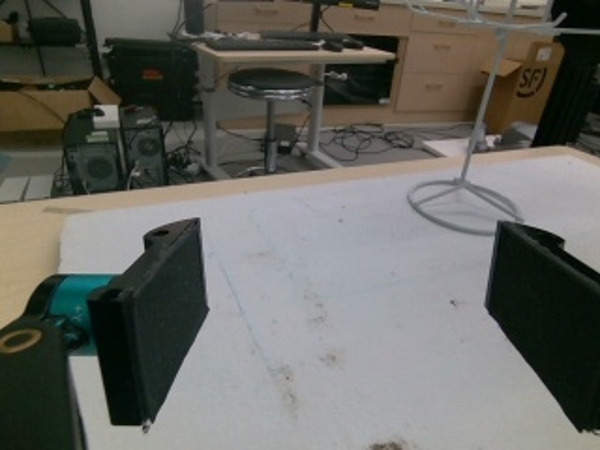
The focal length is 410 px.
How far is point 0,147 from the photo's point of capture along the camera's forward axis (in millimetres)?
2239

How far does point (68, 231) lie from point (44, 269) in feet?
0.156

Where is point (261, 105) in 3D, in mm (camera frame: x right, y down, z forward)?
(-247, -766, 2625)

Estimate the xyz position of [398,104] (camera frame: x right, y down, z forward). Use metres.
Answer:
(0.718, -0.882, 2.952)

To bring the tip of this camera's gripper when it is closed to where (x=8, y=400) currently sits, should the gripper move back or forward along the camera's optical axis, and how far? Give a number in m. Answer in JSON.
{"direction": "back", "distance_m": 0.063}

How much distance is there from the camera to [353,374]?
278mm

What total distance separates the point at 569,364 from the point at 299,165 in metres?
2.147

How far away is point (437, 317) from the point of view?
33.1cm

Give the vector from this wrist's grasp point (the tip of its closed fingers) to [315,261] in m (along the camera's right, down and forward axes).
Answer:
(0.004, 0.027, 0.276)

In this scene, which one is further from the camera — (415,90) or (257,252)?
(415,90)

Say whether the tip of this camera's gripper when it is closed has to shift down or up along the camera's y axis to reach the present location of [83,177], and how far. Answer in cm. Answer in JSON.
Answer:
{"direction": "up", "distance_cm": 17.7}

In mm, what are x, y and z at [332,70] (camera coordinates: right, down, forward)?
(219, -1029, 2701)

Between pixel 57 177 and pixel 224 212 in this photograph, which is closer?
pixel 224 212

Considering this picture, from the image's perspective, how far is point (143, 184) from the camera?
1667 millimetres

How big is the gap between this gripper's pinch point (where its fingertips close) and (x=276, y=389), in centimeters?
18.3

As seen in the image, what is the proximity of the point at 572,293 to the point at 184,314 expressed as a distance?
76mm

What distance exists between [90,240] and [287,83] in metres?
1.166

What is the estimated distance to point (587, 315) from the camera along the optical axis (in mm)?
68

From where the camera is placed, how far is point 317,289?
0.353 metres

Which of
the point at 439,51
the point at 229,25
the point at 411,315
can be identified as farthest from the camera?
the point at 439,51

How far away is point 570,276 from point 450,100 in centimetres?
333.7

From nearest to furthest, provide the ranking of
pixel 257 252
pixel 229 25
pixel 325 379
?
1. pixel 325 379
2. pixel 257 252
3. pixel 229 25

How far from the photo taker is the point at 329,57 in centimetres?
153.5

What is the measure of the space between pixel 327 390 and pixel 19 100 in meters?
2.533

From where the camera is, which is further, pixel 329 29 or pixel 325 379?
pixel 329 29

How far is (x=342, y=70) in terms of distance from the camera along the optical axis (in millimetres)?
2722

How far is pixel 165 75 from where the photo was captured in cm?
263.1
